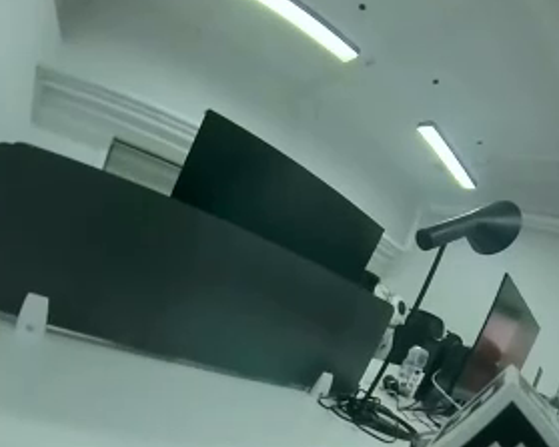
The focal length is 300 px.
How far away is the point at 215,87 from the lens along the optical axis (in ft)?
10.974

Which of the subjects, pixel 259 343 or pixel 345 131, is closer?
pixel 259 343

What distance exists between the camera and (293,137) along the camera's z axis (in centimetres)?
382.6

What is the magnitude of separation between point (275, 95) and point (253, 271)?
11.729 feet

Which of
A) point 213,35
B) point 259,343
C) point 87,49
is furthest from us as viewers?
point 213,35

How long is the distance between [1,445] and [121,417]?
5.15 inches

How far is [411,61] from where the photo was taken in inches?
119.34

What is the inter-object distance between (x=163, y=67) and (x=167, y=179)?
4.068 ft

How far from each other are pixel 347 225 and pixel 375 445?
0.539 meters

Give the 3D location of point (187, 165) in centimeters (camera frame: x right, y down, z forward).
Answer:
(-17.6, -12.0, 59.1)

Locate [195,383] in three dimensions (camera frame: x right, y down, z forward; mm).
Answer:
(-123, 243, 403)

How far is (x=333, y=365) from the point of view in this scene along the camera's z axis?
624mm

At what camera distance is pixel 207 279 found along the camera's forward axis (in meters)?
0.461

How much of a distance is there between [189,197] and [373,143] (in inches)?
167.85

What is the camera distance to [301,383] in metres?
0.584

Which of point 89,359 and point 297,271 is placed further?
point 297,271

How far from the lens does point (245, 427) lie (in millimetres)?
337

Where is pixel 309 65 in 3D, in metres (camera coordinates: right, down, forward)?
(0.382, -1.787, 3.486)

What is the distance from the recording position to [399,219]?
15.585ft

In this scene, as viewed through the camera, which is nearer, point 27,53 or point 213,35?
point 27,53

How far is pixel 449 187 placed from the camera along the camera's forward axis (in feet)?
15.417

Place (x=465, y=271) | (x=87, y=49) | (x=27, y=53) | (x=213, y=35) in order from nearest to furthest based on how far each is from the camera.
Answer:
(x=27, y=53) < (x=87, y=49) < (x=213, y=35) < (x=465, y=271)

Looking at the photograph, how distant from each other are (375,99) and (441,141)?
0.974 metres
